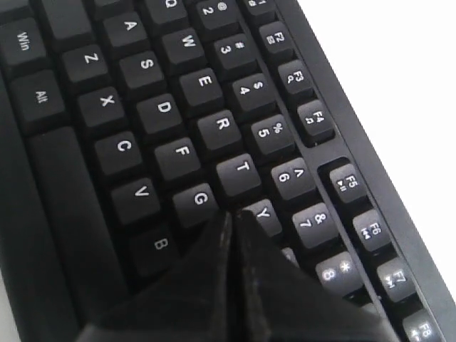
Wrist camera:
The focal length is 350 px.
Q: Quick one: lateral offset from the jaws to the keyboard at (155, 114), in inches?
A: Left: 1.1 inches
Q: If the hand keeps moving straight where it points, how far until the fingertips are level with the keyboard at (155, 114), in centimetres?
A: 2.8 centimetres
